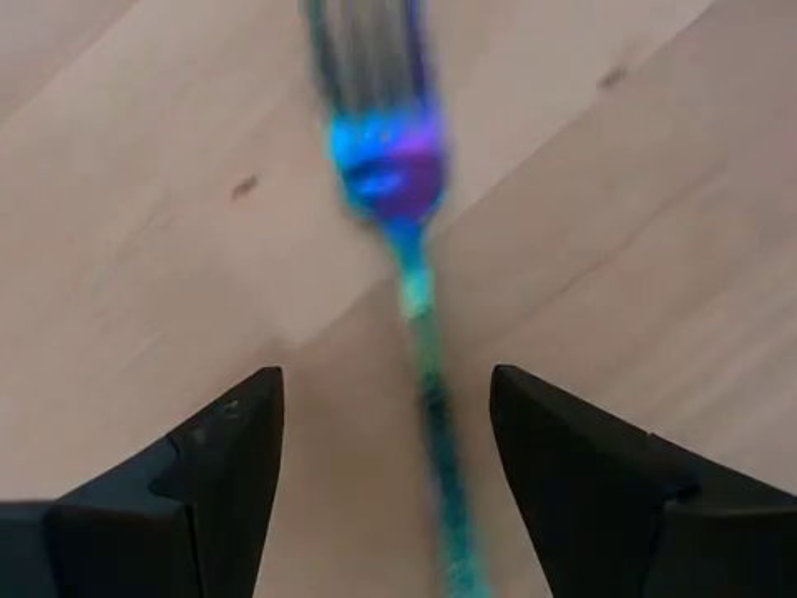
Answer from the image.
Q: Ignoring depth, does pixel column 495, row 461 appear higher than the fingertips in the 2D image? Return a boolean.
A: False.
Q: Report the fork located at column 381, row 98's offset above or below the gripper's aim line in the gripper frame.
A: It's 58 millimeters up in the gripper's frame.
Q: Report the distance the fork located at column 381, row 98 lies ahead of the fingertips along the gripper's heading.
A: 33 millimeters ahead.
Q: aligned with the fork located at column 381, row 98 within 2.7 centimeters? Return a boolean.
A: False
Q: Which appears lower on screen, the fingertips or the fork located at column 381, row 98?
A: In the picture, the fingertips appear lower than the fork located at column 381, row 98.
